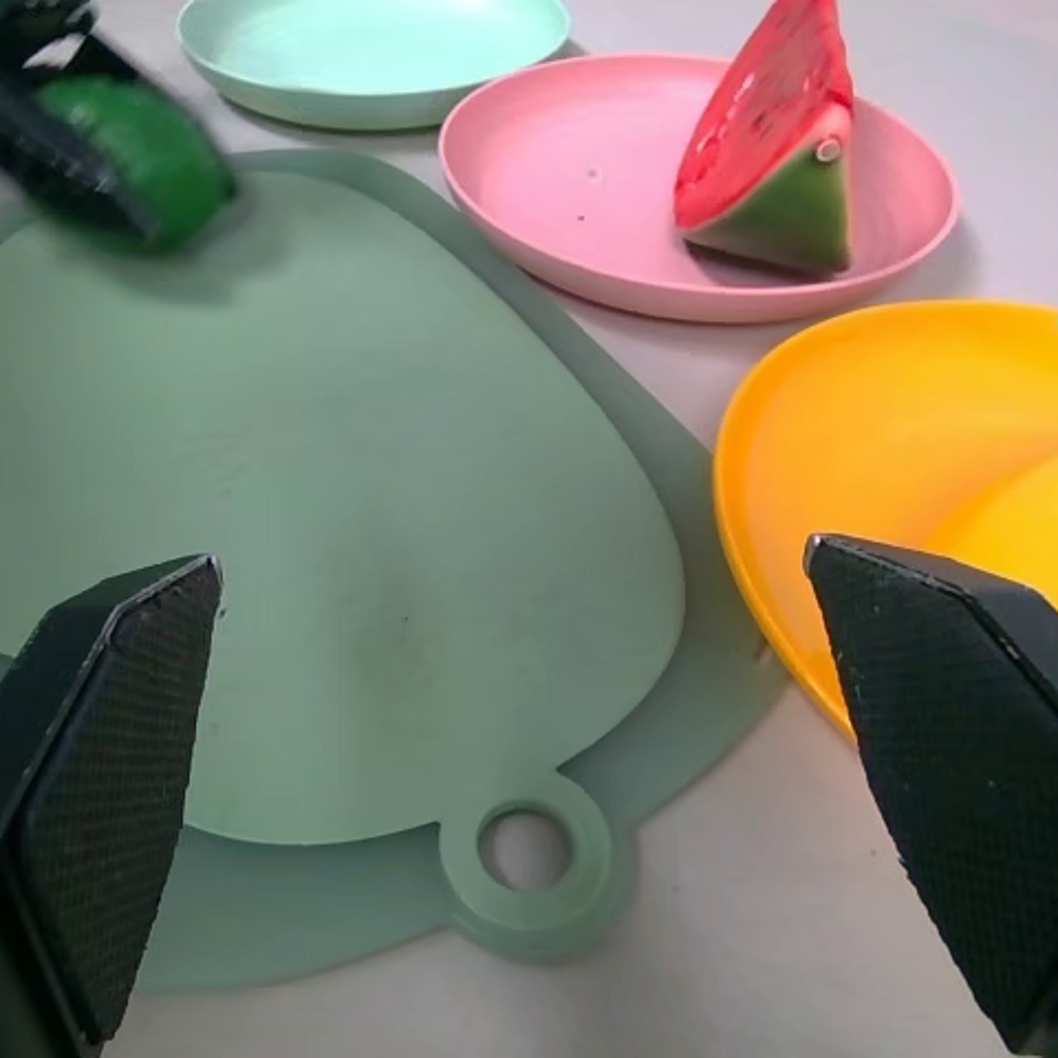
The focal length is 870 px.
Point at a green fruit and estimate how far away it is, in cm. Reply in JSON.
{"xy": [157, 144], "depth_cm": 29.3}
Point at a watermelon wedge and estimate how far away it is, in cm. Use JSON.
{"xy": [763, 175], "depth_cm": 25.8}
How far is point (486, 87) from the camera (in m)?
0.37
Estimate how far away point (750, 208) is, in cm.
26.7
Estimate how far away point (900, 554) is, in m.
0.09
